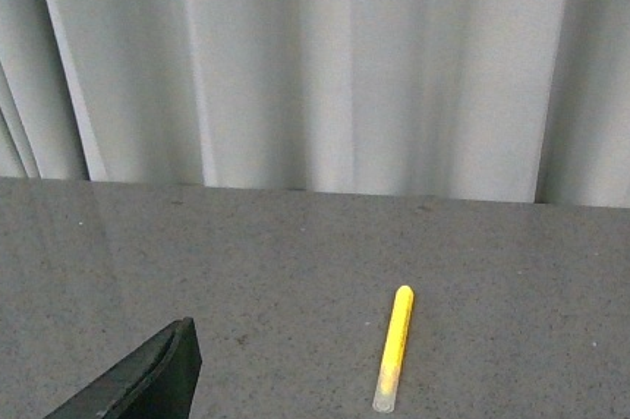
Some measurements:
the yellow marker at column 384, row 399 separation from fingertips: 0.338 metres
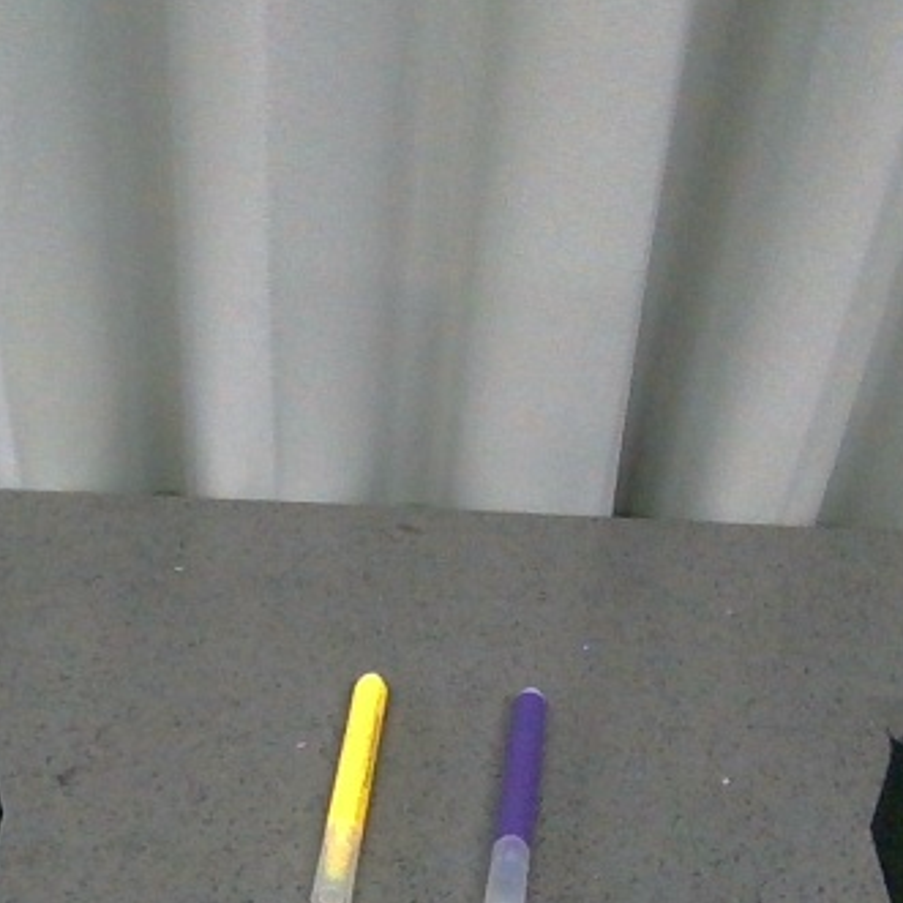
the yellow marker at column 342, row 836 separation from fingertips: 0.347 metres
